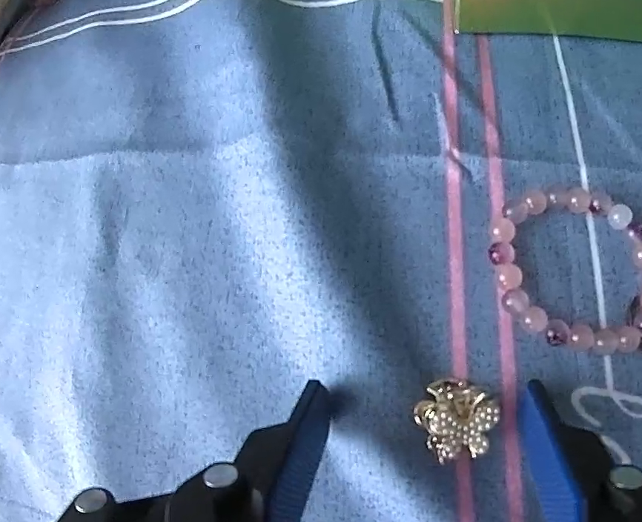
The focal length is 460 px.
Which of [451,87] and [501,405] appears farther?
[451,87]

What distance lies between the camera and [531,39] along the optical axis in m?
0.155

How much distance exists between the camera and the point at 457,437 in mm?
113

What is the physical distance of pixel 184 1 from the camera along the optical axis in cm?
20.8

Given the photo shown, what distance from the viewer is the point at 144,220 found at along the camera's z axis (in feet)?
0.546

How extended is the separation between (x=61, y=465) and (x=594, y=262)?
0.204 meters

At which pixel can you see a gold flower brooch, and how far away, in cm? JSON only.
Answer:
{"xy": [458, 420], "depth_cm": 11.4}

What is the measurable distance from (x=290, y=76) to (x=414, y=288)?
0.097 metres

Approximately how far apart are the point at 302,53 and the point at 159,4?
11.4 cm

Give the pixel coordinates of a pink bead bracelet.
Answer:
(580, 279)

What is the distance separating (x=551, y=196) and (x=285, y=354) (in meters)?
0.097

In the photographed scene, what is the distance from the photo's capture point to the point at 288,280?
142 mm

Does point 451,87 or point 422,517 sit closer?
point 422,517

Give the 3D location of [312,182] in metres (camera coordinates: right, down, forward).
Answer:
(-0.003, -0.026, 0.151)

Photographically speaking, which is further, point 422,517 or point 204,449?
point 204,449

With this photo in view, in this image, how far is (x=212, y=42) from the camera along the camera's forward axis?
187 mm

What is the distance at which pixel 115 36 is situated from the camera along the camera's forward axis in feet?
0.720

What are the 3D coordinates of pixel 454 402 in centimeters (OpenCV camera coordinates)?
(3.6, 3.9, 11.7)

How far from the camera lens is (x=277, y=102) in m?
0.165
